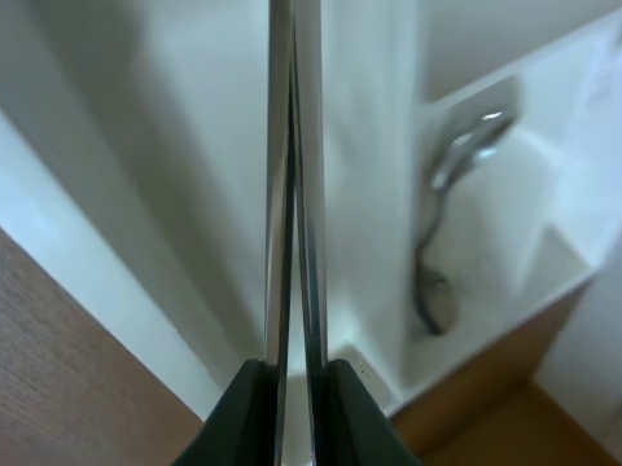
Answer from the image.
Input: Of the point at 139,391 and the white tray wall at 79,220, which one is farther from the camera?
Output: the point at 139,391
